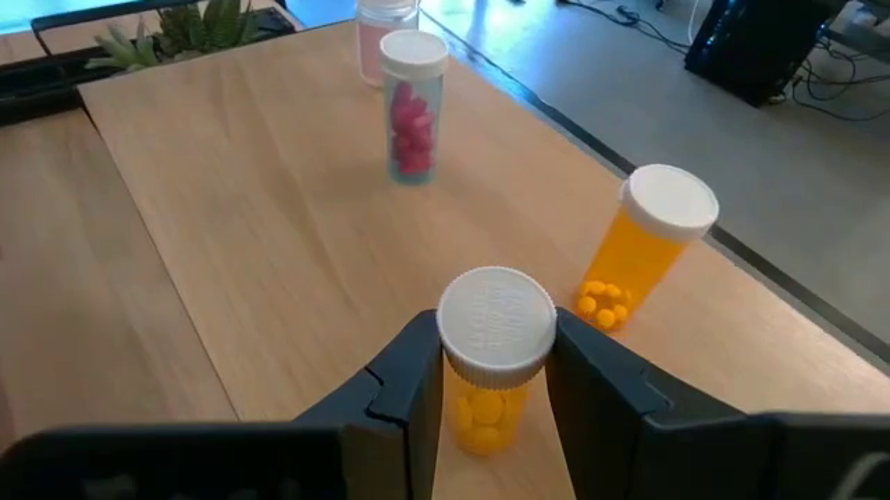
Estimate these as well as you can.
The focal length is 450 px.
Operator: If the white cap @ column 495, row 314 and the pink bottle @ column 387, row 21 swapped places, would the white cap @ column 495, row 314 look smaller to the camera afterward?
Robot: Yes.
Operator: In OpenGL-style texture coordinates with v = 0 at the bottom of the image, which has the smaller v, the pink bottle @ column 387, row 21 or the white cap @ column 495, row 314?
Robot: The white cap.
Operator: If this image loads line by line from the bottom up, which of the white cap @ column 495, row 314 or the pink bottle @ column 387, row 21 appears on screen first?
Robot: The white cap.
Operator: Which would a tape measure from the camera show a bigger reading for, the pink bottle @ column 387, row 21 or the white cap @ column 495, row 314?
Robot: The pink bottle.
